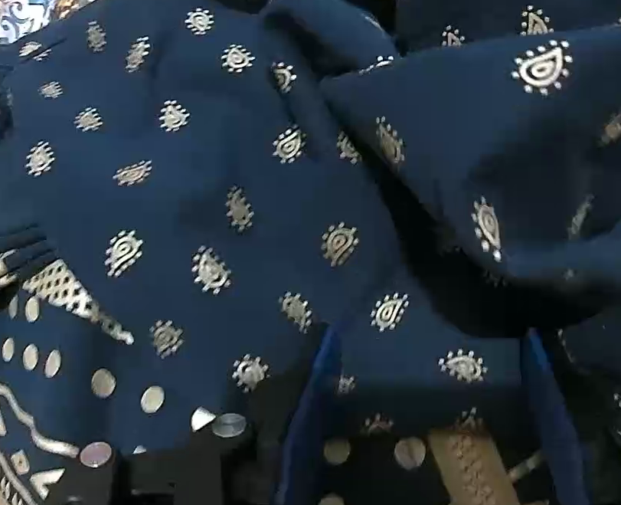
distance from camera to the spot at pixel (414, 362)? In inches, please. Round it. 4
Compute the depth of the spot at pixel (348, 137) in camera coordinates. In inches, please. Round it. 5
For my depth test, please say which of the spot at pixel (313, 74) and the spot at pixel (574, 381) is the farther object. spot at pixel (313, 74)
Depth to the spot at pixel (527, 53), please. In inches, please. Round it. 3
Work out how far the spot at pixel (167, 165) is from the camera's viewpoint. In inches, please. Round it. 5
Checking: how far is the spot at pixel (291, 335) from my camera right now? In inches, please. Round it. 4
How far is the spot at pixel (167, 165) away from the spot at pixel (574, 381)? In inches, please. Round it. 4
